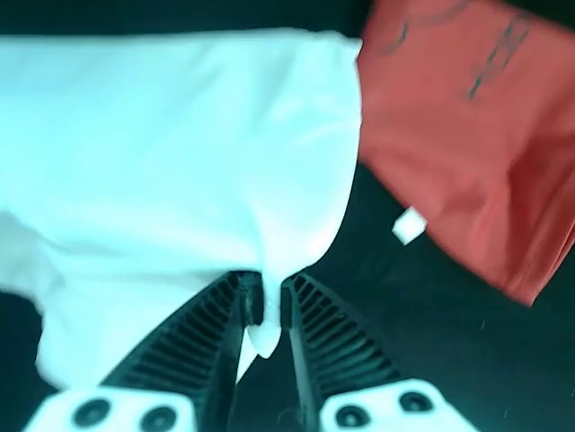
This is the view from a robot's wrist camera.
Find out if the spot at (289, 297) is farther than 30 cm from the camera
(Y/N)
N
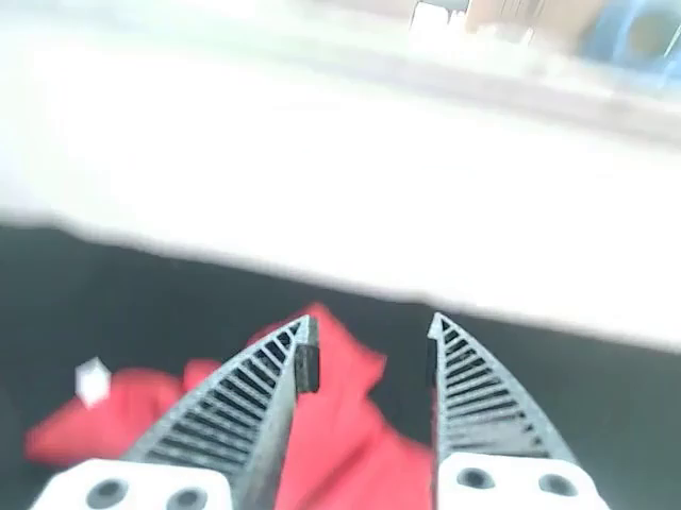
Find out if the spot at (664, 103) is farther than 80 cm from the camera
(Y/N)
N
